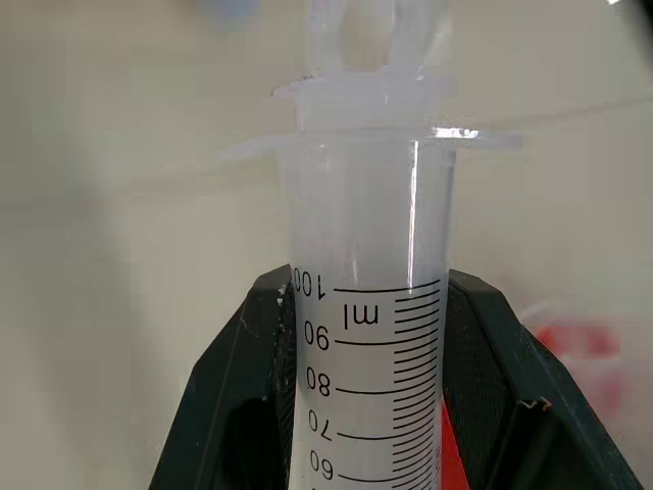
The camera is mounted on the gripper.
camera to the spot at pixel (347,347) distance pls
7.9 cm

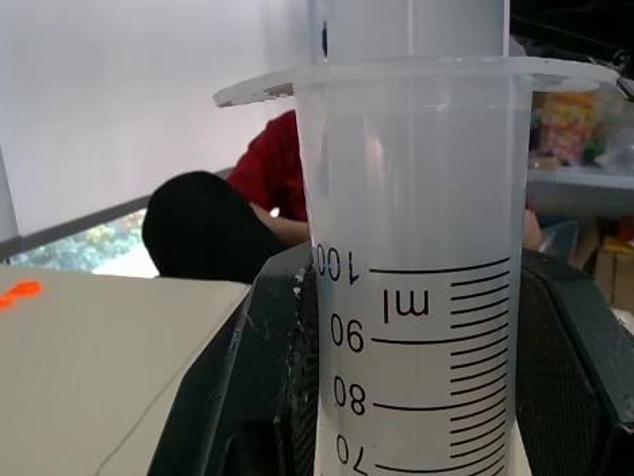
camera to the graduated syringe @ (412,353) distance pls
7.8 cm

